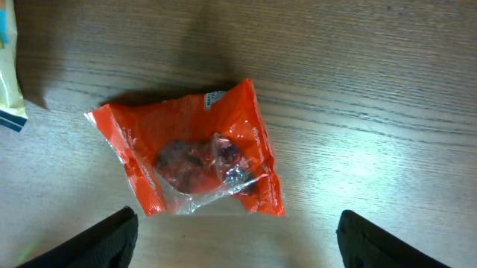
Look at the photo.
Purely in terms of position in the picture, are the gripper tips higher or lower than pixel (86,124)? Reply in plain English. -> The gripper tips are lower in the picture.
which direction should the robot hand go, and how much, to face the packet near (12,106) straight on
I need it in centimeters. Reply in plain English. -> Needs 18.0 cm to the left and 1.1 cm up to point at the packet near (12,106).
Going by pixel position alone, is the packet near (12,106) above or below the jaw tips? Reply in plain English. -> In the picture, the packet near (12,106) is above the jaw tips.
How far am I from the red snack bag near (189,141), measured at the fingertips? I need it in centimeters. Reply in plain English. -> That's about 8.6 cm.
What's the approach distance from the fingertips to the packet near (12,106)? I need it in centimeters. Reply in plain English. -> Approximately 11.0 cm.
